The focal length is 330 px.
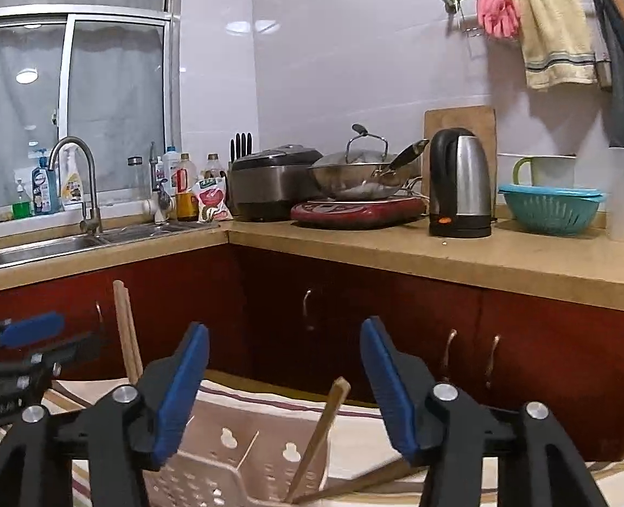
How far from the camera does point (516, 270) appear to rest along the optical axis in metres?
0.422

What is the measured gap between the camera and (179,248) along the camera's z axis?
84.7 cm

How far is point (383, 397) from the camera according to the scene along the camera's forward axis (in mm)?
95

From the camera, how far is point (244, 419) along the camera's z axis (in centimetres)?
24.4

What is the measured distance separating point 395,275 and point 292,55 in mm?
1292

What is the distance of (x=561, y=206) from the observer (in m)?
0.566

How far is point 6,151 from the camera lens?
0.937 m

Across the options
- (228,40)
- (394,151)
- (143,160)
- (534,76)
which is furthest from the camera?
(228,40)

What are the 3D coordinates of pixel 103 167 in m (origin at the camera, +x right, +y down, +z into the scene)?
(-0.949, -0.394, 1.273)

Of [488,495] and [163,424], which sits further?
[488,495]

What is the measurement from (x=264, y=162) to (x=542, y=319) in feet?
2.847

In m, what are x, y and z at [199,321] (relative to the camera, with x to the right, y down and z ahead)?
(-0.324, 0.198, 0.915)

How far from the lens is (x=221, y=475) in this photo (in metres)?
0.182

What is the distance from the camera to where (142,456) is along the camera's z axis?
60mm

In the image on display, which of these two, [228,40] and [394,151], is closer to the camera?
[394,151]

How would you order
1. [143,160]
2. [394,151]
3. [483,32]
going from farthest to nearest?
[143,160] → [394,151] → [483,32]

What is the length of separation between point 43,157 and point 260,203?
0.909 meters

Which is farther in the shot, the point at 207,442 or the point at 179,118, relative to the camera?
the point at 179,118

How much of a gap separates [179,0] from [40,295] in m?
1.536

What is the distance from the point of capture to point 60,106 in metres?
1.016

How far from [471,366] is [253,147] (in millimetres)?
1464

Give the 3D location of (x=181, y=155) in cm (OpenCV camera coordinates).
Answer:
(-52.6, -39.9, 123.9)

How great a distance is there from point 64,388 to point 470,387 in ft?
2.372
